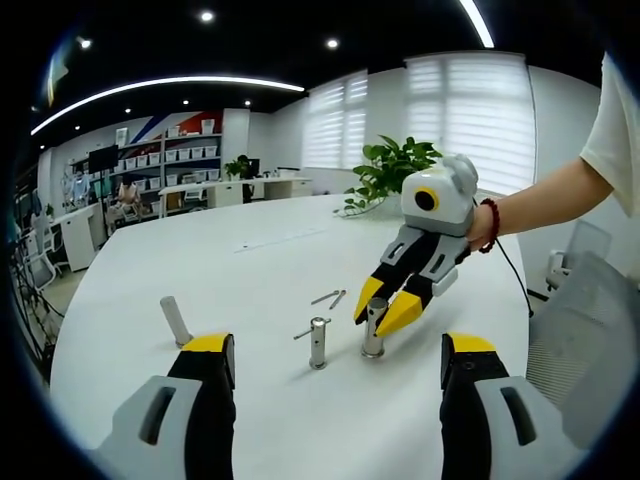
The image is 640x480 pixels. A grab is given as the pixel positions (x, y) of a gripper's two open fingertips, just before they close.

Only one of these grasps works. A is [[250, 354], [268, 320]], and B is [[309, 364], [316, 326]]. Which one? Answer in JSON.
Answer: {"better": "B", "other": "misses"}

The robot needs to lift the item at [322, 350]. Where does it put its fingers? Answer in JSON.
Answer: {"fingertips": [[302, 357], [329, 325]]}

